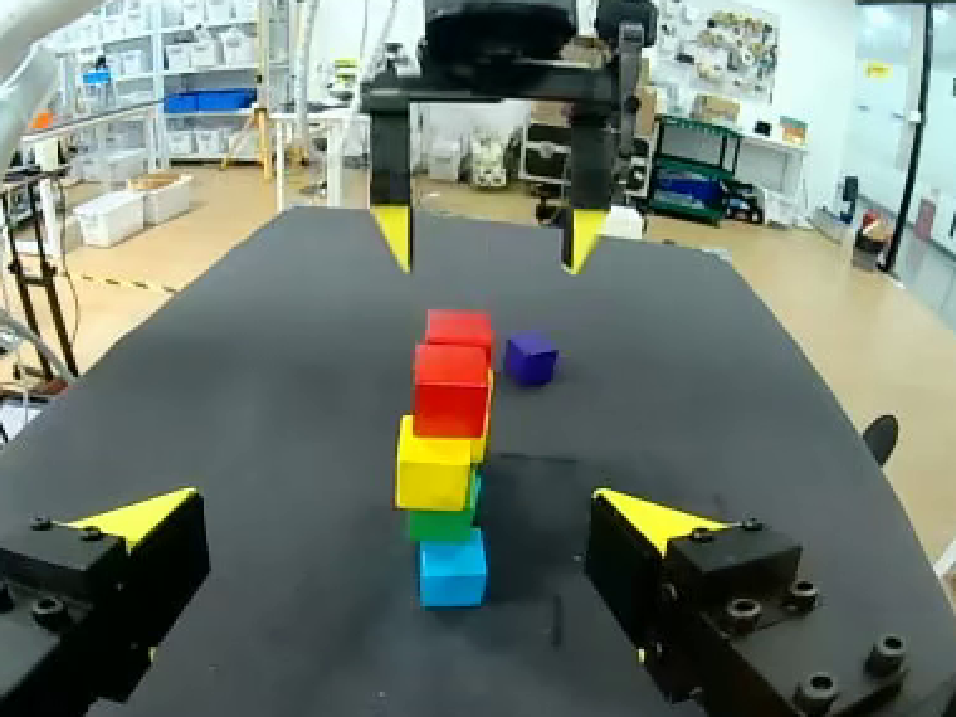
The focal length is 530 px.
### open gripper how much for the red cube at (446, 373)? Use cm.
~2.9 cm

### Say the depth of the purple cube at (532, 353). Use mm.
~401 mm

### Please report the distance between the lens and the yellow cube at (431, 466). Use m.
~0.211 m

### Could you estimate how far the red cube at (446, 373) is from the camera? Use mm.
~216 mm

